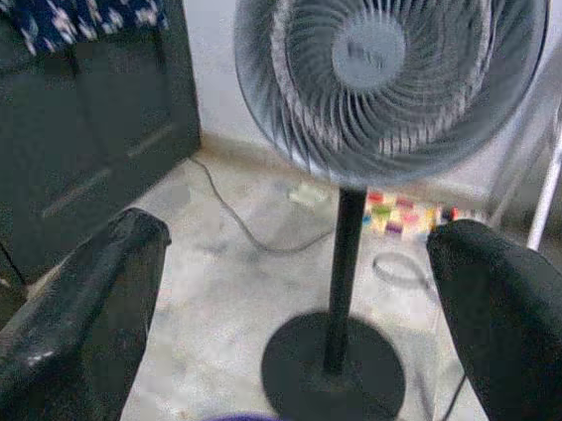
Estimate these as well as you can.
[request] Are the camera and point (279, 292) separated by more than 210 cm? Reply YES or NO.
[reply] NO
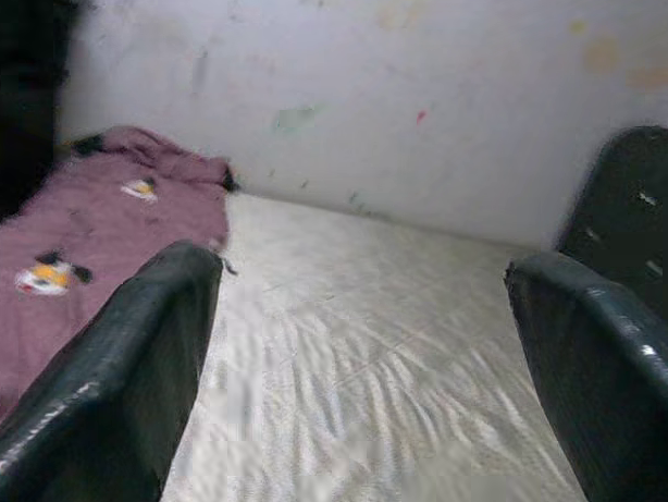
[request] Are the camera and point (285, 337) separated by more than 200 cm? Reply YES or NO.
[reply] NO
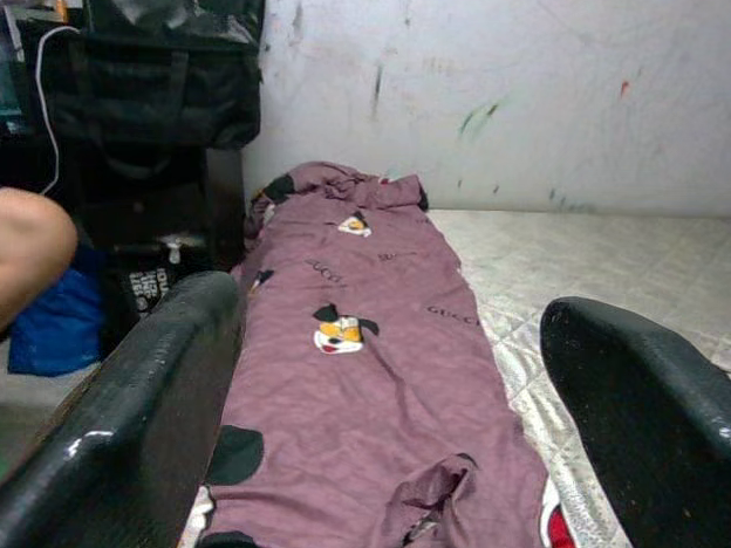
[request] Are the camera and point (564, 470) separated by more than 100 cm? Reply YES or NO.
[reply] NO
